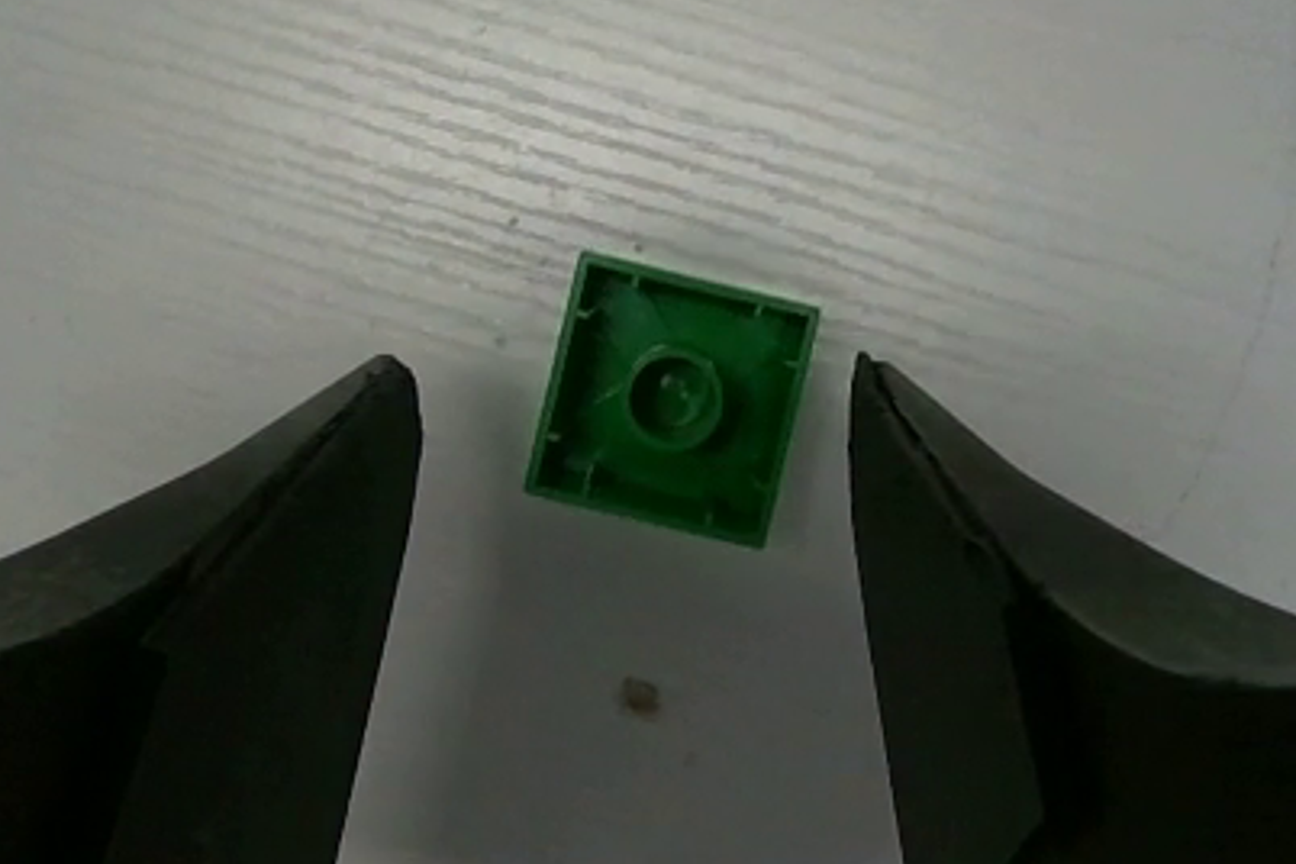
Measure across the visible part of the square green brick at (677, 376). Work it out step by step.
Physical size ≈ 3.1 cm
Edges: (643, 521), (700, 283)
Size in the image = √((700 - 643)² + (521 - 283)²) = 245 px
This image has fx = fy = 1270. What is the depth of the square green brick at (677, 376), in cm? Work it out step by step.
Depth = focal length · physical size / size in the image = 1270 · 3.1 / 245 = 16.1 cm
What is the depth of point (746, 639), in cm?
18.3
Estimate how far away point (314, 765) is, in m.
0.111
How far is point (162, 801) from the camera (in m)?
0.078
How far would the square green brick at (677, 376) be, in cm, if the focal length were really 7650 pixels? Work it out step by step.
Depth = focal length · physical size / size in the image = 7650 · 3.1 / 245 = 96.8 cm
